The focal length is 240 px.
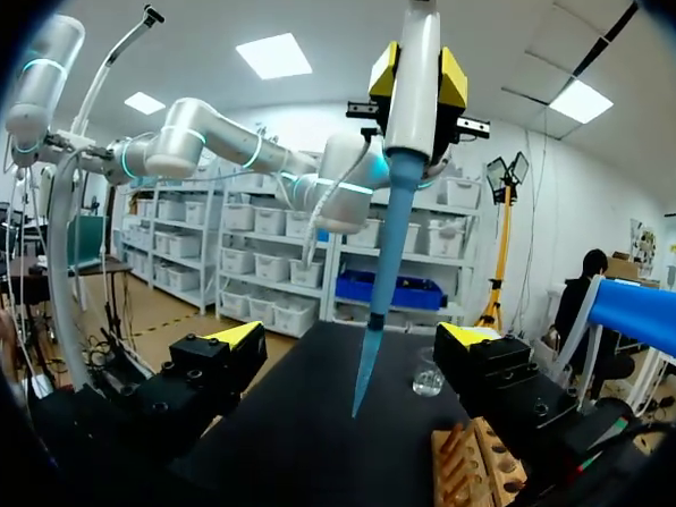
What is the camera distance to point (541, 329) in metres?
1.812

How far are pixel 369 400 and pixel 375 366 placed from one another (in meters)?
0.128

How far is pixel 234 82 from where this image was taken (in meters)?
2.080

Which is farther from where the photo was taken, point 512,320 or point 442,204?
point 512,320

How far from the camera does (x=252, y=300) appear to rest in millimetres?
2131

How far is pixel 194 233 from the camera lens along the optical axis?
2.760 m

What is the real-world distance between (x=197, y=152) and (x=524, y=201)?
2829 millimetres

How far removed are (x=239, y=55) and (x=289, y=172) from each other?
2.113 meters

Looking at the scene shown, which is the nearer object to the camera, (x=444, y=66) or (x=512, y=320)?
(x=444, y=66)

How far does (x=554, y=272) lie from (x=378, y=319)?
3.043m

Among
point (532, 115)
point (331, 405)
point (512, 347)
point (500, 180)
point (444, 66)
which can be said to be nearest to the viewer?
point (512, 347)

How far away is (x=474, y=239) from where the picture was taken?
1975 mm

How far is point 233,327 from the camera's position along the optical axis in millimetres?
2145

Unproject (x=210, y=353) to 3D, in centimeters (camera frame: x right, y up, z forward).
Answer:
(-4.3, -3.4, 6.7)

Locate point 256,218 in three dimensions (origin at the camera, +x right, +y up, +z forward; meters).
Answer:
(-0.759, 0.321, 2.133)

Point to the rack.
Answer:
[473,463]

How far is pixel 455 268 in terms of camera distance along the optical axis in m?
2.206

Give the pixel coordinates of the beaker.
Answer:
(429,377)

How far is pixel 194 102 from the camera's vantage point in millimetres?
385

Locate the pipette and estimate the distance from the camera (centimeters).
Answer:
(412,117), 9.2 centimeters
